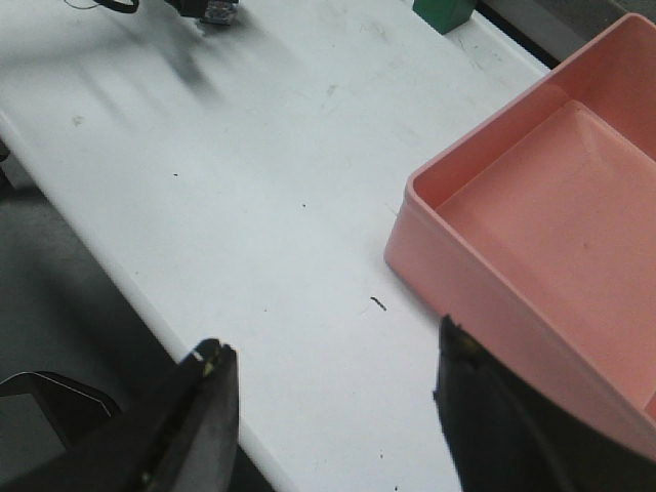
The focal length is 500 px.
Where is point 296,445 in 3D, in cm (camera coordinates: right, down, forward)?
(-1.8, 13.8, 33.1)

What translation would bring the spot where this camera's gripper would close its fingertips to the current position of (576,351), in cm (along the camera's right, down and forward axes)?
(13.8, 3.4, 16.9)

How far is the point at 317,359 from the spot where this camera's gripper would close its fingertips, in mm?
251

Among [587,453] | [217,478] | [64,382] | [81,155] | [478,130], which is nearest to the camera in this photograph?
[587,453]

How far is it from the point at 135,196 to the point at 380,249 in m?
0.199

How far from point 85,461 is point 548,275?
1.360 feet

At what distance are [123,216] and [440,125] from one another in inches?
11.69

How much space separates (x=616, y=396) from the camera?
0.924 feet

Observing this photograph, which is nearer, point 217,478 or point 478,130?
point 217,478

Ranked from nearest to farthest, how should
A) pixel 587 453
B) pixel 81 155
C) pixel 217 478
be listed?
pixel 587 453 < pixel 217 478 < pixel 81 155

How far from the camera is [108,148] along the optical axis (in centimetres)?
41.2

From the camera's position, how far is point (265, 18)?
516mm

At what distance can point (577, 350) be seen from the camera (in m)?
0.285

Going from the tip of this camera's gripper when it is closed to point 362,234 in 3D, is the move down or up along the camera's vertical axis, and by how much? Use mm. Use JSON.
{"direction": "up", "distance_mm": 32}

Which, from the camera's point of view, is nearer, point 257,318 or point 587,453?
point 587,453

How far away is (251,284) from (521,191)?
0.257 m

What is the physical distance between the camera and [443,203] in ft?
1.434

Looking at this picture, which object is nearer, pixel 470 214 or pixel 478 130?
pixel 478 130

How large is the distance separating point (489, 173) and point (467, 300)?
165 millimetres

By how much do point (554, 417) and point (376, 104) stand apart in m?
0.438

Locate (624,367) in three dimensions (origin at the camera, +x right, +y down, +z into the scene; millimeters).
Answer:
(231, 103, 392)

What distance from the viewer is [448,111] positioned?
497 mm

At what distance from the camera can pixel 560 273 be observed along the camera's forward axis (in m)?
0.423

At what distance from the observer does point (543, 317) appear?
0.956 feet

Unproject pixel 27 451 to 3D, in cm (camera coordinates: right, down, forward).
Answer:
(-42.0, 30.7, 71.7)

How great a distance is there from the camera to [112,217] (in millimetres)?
384

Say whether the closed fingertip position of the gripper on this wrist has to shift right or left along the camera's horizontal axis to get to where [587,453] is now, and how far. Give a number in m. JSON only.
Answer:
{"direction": "right", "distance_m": 0.032}
